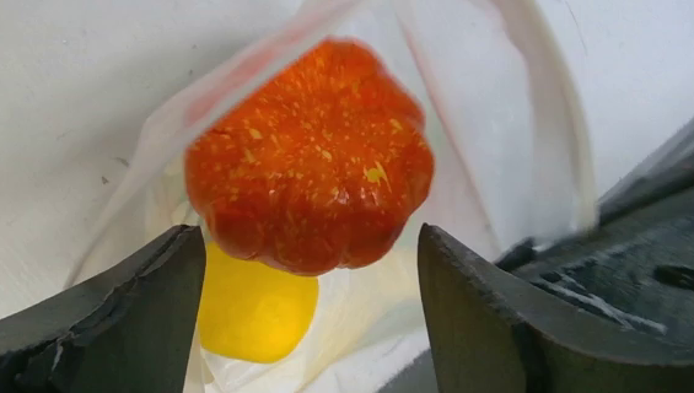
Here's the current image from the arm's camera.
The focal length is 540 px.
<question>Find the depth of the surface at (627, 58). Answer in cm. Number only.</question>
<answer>44.8</answer>
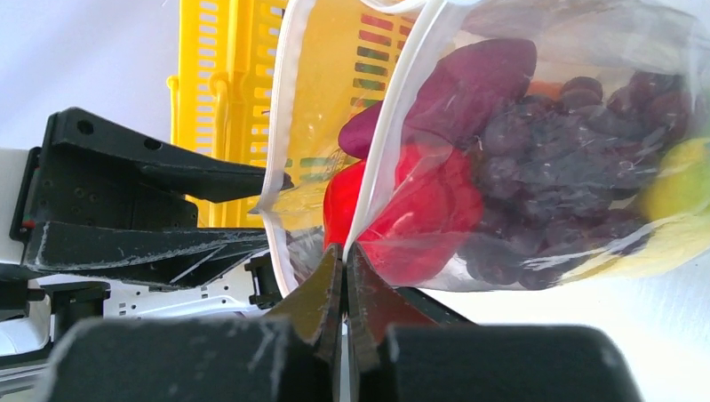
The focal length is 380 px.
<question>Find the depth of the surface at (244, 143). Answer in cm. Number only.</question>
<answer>30.7</answer>
